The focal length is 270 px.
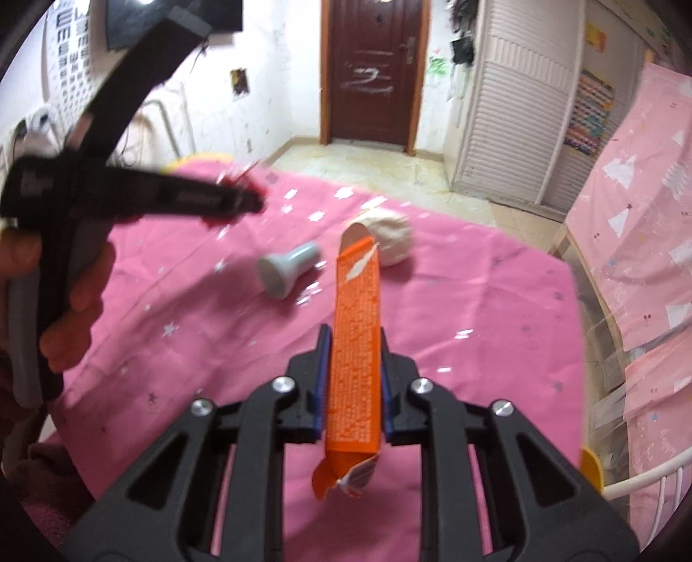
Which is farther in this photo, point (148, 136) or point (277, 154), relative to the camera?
point (277, 154)

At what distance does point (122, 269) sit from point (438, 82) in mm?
2424

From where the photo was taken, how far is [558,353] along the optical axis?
0.528 ft

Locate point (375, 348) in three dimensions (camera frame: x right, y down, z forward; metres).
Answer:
(0.009, 0.027, 0.093)

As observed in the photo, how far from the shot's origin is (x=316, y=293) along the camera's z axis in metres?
0.200

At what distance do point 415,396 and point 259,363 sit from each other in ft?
0.380

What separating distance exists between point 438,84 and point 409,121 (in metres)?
0.467

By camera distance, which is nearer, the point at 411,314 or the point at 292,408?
the point at 292,408

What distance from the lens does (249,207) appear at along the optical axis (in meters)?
0.176

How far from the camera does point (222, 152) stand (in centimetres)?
140.9

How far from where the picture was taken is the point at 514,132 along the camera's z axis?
1.380m

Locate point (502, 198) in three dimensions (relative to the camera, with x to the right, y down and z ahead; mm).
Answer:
(1167, -573, 1758)

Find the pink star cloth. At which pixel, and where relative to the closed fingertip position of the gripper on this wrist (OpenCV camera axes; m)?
(476, 303), offset (0.100, -0.012, 0.067)

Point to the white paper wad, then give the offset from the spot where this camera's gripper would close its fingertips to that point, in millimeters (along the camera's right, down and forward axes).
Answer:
[392, 240], offset (31, -62, 78)

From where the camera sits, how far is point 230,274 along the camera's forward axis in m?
0.208

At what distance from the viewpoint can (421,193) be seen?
1802 mm

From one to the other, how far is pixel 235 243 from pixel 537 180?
7.023 ft

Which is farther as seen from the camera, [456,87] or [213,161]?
[456,87]

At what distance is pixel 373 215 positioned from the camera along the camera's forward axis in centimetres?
21.5

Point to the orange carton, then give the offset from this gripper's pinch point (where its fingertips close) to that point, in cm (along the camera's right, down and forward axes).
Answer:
[356,342], offset (0.1, -1.1, -3.2)
